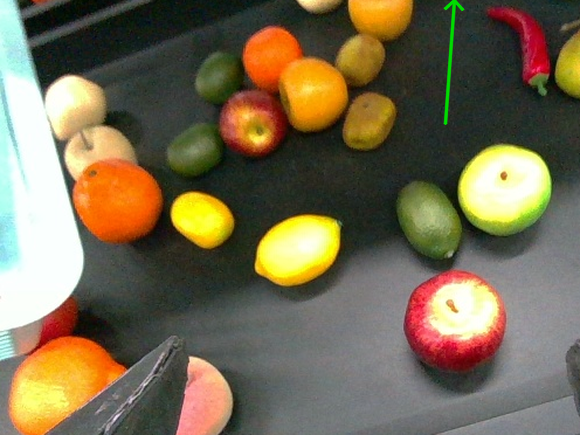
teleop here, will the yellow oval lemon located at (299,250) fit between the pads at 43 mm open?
no

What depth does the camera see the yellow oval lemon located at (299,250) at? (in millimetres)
449 mm

